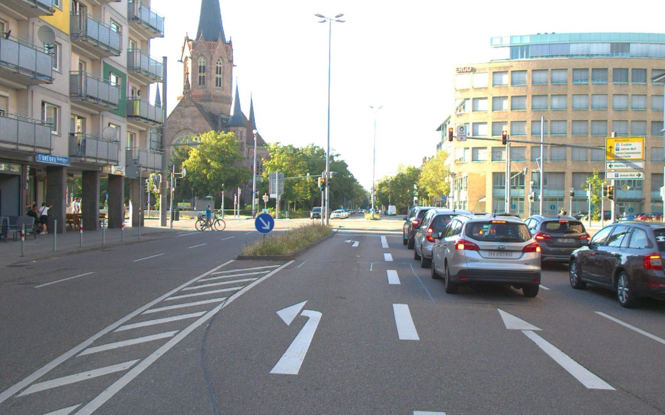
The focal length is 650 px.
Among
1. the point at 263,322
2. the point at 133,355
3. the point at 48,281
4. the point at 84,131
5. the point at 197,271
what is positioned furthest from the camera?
the point at 84,131

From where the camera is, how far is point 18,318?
9214mm

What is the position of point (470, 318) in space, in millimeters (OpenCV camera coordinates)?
(2075, 1591, 9717)

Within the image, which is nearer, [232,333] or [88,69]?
[232,333]

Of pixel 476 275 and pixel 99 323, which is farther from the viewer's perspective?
pixel 476 275

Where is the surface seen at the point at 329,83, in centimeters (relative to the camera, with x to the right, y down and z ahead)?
(-21, -843, 4591)

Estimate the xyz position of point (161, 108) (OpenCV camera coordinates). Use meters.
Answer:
(-11.21, -6.18, 42.51)

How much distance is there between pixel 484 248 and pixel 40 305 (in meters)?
7.66

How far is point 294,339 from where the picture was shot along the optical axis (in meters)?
7.64

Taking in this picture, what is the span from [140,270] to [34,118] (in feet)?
49.4

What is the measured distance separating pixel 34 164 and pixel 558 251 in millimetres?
23255

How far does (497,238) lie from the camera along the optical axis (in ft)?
38.7

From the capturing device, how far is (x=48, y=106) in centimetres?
2956

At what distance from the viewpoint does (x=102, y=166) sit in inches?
1349

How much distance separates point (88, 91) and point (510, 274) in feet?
85.2

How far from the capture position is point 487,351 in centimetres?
734

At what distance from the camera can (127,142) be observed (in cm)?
3881

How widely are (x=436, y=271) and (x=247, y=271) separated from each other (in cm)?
457

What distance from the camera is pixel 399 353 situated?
23.1ft

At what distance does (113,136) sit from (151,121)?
245 inches

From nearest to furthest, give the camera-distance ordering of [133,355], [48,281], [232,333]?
[133,355], [232,333], [48,281]

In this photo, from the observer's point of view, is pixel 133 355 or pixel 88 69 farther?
pixel 88 69

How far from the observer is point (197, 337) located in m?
7.69
